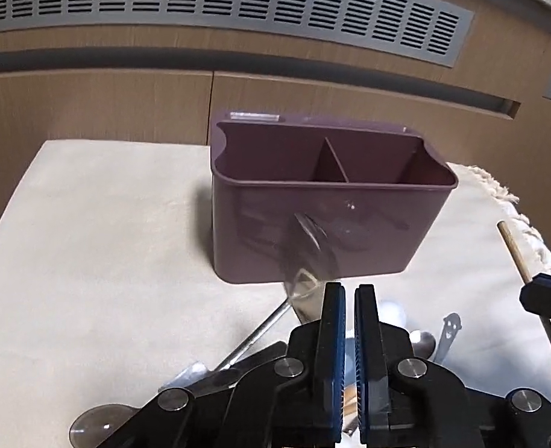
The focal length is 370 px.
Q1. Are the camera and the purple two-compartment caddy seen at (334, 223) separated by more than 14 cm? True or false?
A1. true

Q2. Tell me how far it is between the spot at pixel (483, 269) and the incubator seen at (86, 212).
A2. not in frame

